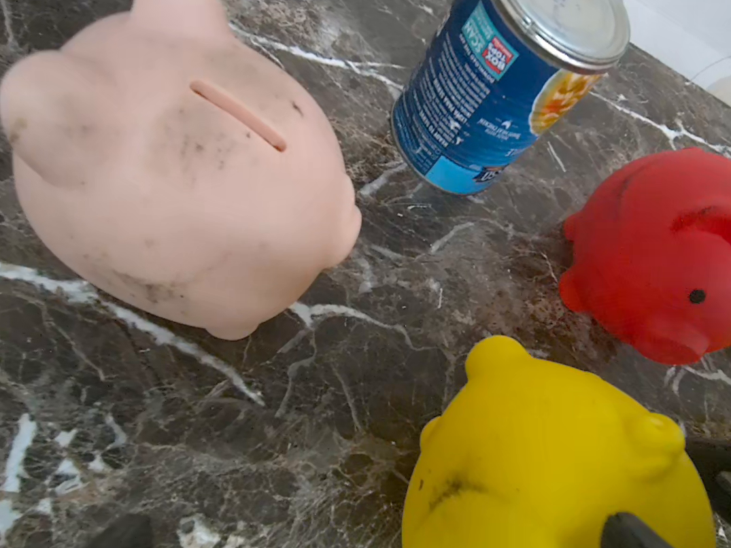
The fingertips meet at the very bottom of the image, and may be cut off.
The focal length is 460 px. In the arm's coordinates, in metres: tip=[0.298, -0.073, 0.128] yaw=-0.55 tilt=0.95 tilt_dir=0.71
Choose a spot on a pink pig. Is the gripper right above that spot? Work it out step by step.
Pink pig: at (185, 192)
Going straight down, the gripper lands at: (264, 519)
Offset right in the picture ≈ -0.049 m
Offset up in the picture ≈ 0.084 m
Picture right, in the arm's axes = (cos(yaw), sin(yaw)) = (cos(-0.55), sin(-0.55)) = (0.853, -0.523)
Picture up, in the arm's axes = (-sin(yaw), cos(yaw)) = (0.523, 0.853)
Move = offset right × picture right + offset up × picture up = -0.049 × (0.853, -0.523) + 0.084 × (0.523, 0.853) = (0.002, 0.097) m
Goal = tip + move = (0.298, -0.073) + (0.002, 0.097) = (0.300, 0.024) m
Length of the move = √(0.002² + 0.097²) = 0.097 m
Lined up (within 0.02 m)? 0.097 ≥ 0.02, so no
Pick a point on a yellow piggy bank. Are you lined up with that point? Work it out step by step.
Yellow piggy bank: at (544, 453)
Going straight down, the gripper lands at: (264, 519)
Offset right in the picture ≈ 0.068 m
Offset up in the picture ≈ 0.019 m
Picture right, in the arm's axes = (cos(yaw), sin(yaw)) = (cos(-0.55), sin(-0.55)) = (0.853, -0.523)
Picture up, in the arm's axes = (-sin(yaw), cos(yaw)) = (0.523, 0.853)
Move = offset right × picture right + offset up × picture up = 0.068 × (0.853, -0.523) + 0.019 × (0.523, 0.853) = (0.068, -0.019) m
Goal = tip + move = (0.298, -0.073) + (0.068, -0.019) = (0.366, -0.092) m
Length of the move = √(0.068² + (-0.019)²) = 0.071 m
Lined up (within 0.02 m)? 0.071 ≥ 0.02, so no
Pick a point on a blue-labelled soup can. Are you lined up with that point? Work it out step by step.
Blue-labelled soup can: at (530, 39)
Going straight down, the gripper lands at: (264, 519)
Offset right in the picture ≈ 0.079 m
Offset up in the picture ≈ 0.182 m
Picture right, in the arm's axes = (cos(yaw), sin(yaw)) = (cos(-0.55), sin(-0.55)) = (0.853, -0.523)
Picture up, in the arm's axes = (-sin(yaw), cos(yaw)) = (0.523, 0.853)
Move = offset right × picture right + offset up × picture up = 0.079 × (0.853, -0.523) + 0.182 × (0.523, 0.853) = (0.163, 0.114) m
Goal = tip + move = (0.298, -0.073) + (0.163, 0.114) = (0.461, 0.041) m
Length of the move = √(0.163² + 0.114²) = 0.199 m
Lined up (within 0.02 m)? 0.199 ≥ 0.02, so no
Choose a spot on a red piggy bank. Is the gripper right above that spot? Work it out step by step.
Red piggy bank: at (680, 275)
Going straight down, the gripper lands at: (264, 519)
Offset right in the picture ≈ 0.184 m
Offset up in the picture ≈ 0.104 m
Picture right, in the arm's axes = (cos(yaw), sin(yaw)) = (cos(-0.55), sin(-0.55)) = (0.853, -0.523)
Picture up, in the arm's axes = (-sin(yaw), cos(yaw)) = (0.523, 0.853)
Move = offset right × picture right + offset up × picture up = 0.184 × (0.853, -0.523) + 0.104 × (0.523, 0.853) = (0.211, -0.008) m
Goal = tip + move = (0.298, -0.073) + (0.211, -0.008) = (0.509, -0.081) m
Length of the move = √(0.211² + (-0.008)²) = 0.211 m
Lined up (within 0.02 m)? 0.211 ≥ 0.02, so no
